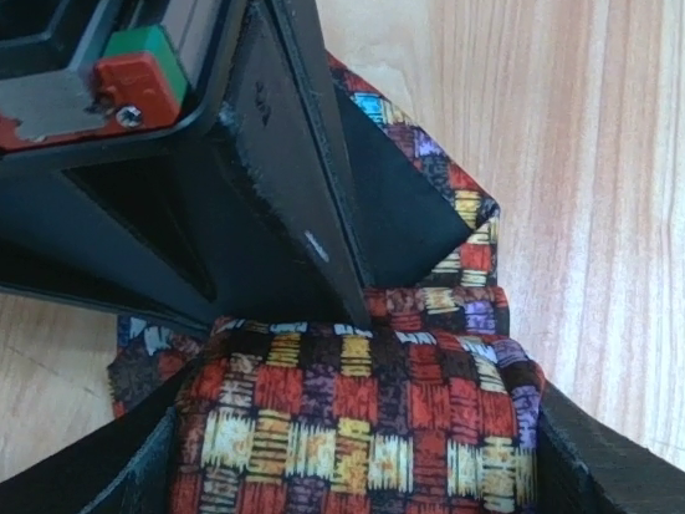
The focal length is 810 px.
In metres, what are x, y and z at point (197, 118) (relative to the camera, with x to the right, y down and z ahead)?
(-0.014, -0.013, 0.079)

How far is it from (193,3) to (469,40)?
11.6 centimetres

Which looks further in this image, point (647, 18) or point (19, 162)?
point (647, 18)

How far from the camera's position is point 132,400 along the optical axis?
0.153 metres

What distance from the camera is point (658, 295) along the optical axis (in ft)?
0.582

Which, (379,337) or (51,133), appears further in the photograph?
(379,337)

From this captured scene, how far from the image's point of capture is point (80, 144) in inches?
3.11

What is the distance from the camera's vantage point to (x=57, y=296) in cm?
12.7

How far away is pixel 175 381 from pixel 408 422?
0.038m

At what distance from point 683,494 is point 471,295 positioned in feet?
0.228

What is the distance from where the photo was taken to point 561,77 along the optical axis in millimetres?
186

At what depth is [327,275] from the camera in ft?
0.387

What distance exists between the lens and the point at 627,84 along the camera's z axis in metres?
0.188

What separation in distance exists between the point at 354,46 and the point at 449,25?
0.023 metres

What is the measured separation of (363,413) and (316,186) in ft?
0.107

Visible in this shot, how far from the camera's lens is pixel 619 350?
174mm

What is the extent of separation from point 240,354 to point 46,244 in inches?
1.33

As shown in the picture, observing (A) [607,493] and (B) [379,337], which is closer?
(A) [607,493]

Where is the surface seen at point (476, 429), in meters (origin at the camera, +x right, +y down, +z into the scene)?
(0.019, 0.025, 0.114)

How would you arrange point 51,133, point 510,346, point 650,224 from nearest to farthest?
point 51,133
point 510,346
point 650,224

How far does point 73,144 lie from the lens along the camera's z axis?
79 millimetres

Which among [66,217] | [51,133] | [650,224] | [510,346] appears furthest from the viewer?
[650,224]

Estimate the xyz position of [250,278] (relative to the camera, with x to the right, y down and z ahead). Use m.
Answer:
(-0.014, 0.003, 0.125)
